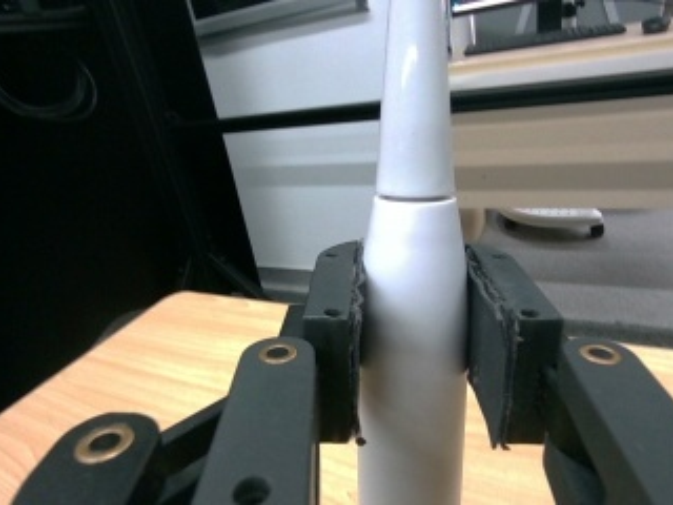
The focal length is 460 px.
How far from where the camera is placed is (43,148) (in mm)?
1238

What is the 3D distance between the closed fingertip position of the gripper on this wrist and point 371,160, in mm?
1353

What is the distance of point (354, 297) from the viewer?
83 mm

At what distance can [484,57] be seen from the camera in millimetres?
1250

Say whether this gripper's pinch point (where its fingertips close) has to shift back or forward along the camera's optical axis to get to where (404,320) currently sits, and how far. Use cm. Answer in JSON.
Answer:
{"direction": "back", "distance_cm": 2.1}

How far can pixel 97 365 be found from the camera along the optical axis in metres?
0.488

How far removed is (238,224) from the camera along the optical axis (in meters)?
1.599

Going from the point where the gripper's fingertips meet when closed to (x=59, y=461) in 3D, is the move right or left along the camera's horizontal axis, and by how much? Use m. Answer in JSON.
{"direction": "left", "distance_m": 0.050}

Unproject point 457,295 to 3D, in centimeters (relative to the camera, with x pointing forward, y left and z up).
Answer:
(9.2, -2.5, -0.9)

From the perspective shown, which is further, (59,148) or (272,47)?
(272,47)

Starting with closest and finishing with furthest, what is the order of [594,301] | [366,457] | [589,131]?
[366,457] < [589,131] < [594,301]

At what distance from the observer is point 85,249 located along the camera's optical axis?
4.433 feet

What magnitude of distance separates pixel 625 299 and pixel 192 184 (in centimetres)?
138.3

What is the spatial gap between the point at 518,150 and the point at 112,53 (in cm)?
114.8

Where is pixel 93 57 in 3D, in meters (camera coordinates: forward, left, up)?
(1.316, 0.671, 0.541)

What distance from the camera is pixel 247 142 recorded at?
1.602 m

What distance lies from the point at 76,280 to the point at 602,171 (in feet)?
4.771

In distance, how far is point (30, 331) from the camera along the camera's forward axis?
1250mm

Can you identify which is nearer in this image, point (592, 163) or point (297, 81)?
point (592, 163)

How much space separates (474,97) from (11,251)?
47.15 inches

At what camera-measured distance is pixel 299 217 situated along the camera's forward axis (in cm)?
165.5

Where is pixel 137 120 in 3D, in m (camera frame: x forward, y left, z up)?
(1.389, 0.581, 0.387)

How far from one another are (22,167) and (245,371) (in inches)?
54.63

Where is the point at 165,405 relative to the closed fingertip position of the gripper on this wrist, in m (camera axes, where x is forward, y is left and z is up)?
(0.297, 0.165, -0.126)

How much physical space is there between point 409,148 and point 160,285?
1.603m

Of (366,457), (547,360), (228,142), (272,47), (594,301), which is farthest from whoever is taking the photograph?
(228,142)

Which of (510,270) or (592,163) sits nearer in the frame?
(510,270)
